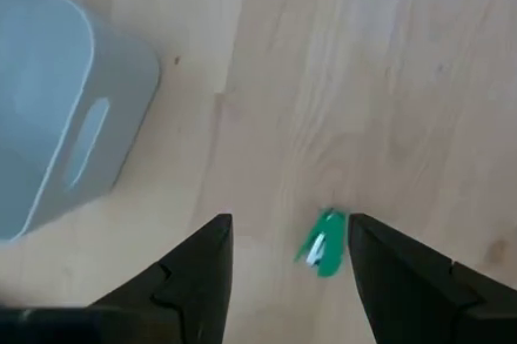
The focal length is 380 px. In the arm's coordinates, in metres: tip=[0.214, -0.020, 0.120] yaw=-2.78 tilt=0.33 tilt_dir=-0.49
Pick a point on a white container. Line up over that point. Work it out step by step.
White container: at (14, 86)
Going straight down, the gripper lands at: (318, 169)
Error right in the image ≈ -0.224 m
Error up in the image ≈ 0.057 m
Image right, in the arm's axes = (cos(yaw), sin(yaw)) = (cos(-2.78), sin(-2.78)) = (-0.935, -0.354)
Image up, in the arm's axes = (-sin(yaw), cos(yaw)) = (0.354, -0.935)
Move = error right · image right + error up · image up = -0.224 · (-0.935, -0.354) + 0.057 · (0.354, -0.935) = (0.230, 0.026) m
Goal = tip + move = (0.214, -0.020) + (0.230, 0.026) = (0.444, 0.006) m
Distance to move = √(0.230² + 0.026²) = 0.231 m
Lined up to begin with (within 0.02 m)? 0.231 ≥ 0.02, so no
